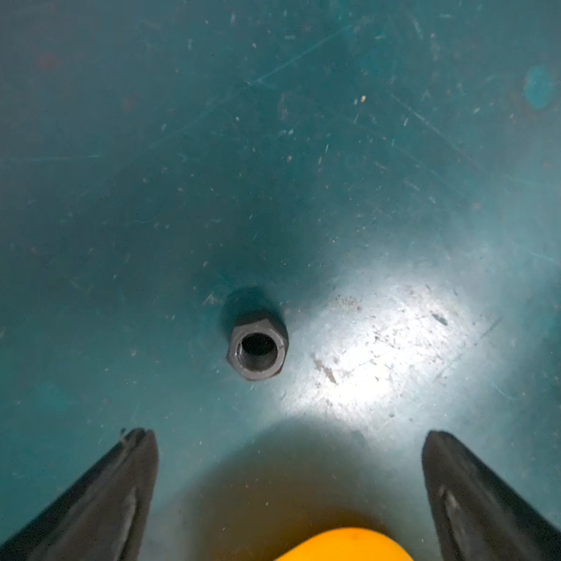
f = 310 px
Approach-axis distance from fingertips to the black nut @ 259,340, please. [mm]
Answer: That'd be 45 millimetres.
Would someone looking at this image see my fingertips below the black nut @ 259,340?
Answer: Yes.
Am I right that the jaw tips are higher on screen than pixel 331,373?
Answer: No.
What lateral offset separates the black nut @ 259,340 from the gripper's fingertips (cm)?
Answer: For the black nut @ 259,340: 1.3 centimetres to the left.
